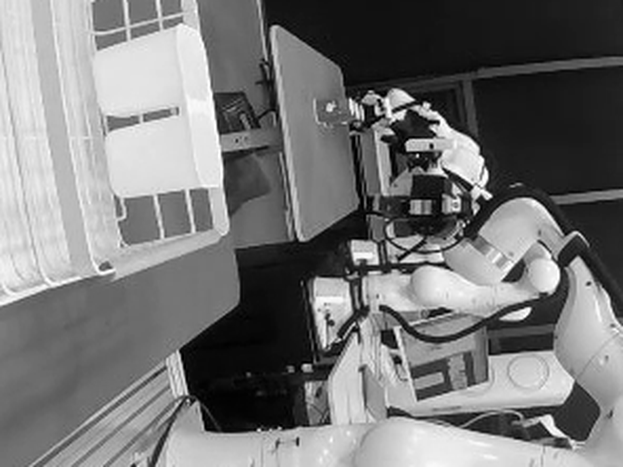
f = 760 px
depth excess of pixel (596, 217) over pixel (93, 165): 364 cm.
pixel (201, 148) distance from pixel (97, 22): 25 cm.
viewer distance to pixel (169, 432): 107 cm.
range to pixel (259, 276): 230 cm.
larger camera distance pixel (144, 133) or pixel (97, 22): Pixel (97, 22).
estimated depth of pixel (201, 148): 71 cm.
